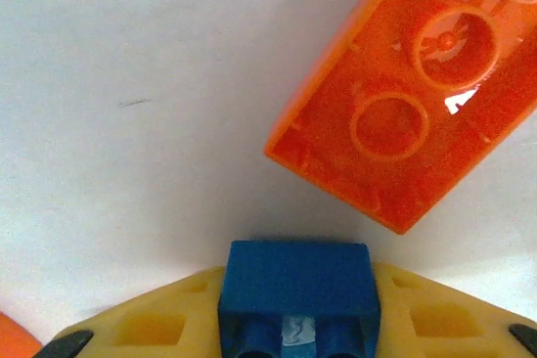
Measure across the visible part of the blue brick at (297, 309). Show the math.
Physical span ≈ 3.1 cm
Edges: (219, 309), (380, 309)
Span in pixels = 380 - 219 = 161 px
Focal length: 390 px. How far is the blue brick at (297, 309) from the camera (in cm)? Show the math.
Depth = focal length × physical span / span in pixels = 390 × 3.1 / 161 = 7.5 cm
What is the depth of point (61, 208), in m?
0.094
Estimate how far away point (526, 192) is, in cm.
8.2
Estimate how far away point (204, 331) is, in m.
0.064
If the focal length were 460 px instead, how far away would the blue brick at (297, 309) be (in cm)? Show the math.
Depth = focal length × physical span / span in pixels = 460 × 3.1 / 161 = 8.9 cm
